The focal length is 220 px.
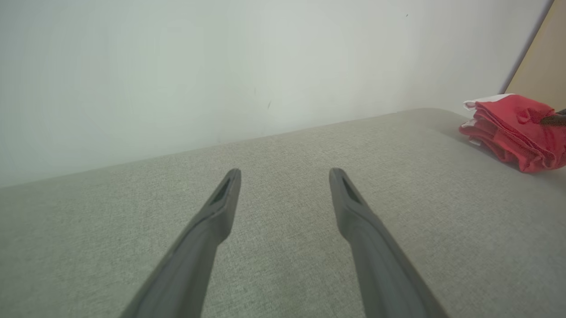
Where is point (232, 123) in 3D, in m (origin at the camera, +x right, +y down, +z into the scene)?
(-0.112, -0.078, 0.483)

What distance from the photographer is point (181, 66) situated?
15.25 inches

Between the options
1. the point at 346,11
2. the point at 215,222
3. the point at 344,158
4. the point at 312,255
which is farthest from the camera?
the point at 346,11

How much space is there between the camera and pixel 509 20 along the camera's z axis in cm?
78.7

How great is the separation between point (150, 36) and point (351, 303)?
0.444 meters

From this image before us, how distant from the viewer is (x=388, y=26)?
1.830 feet

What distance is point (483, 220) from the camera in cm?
21.5

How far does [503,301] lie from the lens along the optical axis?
15.0 cm

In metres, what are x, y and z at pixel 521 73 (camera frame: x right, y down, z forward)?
(1.009, -0.363, 0.874)

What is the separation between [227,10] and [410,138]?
1.269 ft

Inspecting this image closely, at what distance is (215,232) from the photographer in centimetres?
7.8

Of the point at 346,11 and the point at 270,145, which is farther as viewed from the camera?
the point at 346,11

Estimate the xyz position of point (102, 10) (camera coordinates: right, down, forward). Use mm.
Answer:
(-262, -216, 306)

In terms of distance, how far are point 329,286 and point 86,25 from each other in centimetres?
45.5

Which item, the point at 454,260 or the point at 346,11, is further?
the point at 346,11

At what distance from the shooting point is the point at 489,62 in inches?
33.37

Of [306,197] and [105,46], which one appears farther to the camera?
[105,46]

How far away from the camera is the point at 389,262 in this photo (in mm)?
61

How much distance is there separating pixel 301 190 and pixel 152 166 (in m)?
0.192

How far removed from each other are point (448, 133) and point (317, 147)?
270 millimetres

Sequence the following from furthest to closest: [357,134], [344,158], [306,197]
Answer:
[357,134] > [344,158] > [306,197]

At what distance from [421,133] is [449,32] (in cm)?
50.8

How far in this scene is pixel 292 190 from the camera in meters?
0.235
